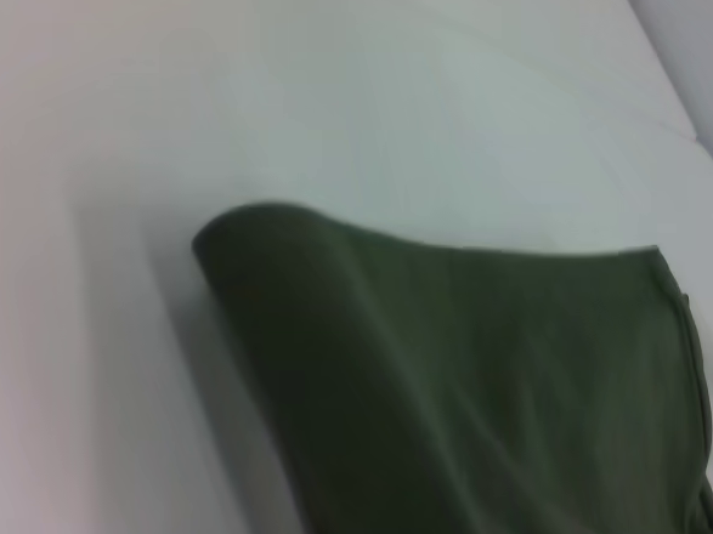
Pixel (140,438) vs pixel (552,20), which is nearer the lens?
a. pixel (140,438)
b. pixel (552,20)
a
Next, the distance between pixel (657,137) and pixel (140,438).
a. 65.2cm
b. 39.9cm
a
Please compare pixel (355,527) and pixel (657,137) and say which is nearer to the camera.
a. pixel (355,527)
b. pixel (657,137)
a
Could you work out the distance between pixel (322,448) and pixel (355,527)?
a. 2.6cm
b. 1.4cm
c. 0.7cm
a
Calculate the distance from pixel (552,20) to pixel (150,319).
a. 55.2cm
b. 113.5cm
a
